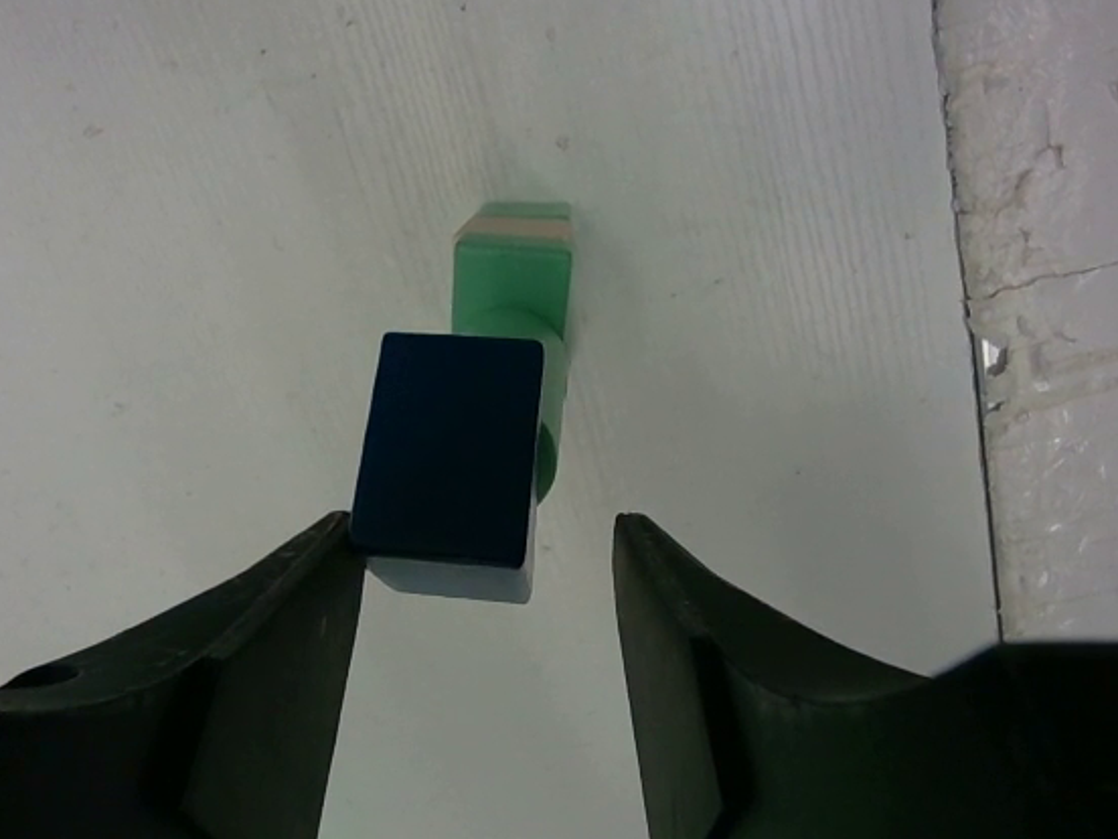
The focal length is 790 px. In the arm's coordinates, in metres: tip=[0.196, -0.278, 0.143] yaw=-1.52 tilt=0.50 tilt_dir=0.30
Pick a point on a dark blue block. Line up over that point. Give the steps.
Dark blue block: at (444, 503)
Going straight down, the gripper lands at: (479, 570)
Error right in the picture: about -0.004 m
Error up in the picture: about 0.017 m
Picture right, in the arm's axes = (cos(yaw), sin(yaw)) = (cos(-1.52), sin(-1.52)) = (0.051, -0.999)
Picture up, in the arm's axes = (-sin(yaw), cos(yaw)) = (0.999, 0.051)
Move = error right * picture right + error up * picture up = -0.004 * (0.051, -0.999) + 0.017 * (0.999, 0.051) = (0.017, 0.005) m
Goal = tip + move = (0.196, -0.278) + (0.017, 0.005) = (0.213, -0.273) m
Distance to move = sqrt(0.017^2 + 0.005^2) = 0.018 m
Lined up already (within 0.02 m)? 0.018 < 0.02, so yes
